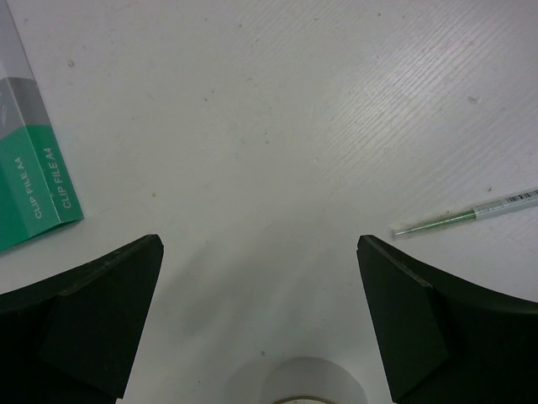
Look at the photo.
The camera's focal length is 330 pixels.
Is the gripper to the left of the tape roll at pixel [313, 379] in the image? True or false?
True.
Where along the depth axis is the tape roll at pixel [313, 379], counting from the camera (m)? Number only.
0.223
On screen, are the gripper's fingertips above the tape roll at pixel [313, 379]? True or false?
True.
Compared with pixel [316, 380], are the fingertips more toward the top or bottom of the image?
Top.
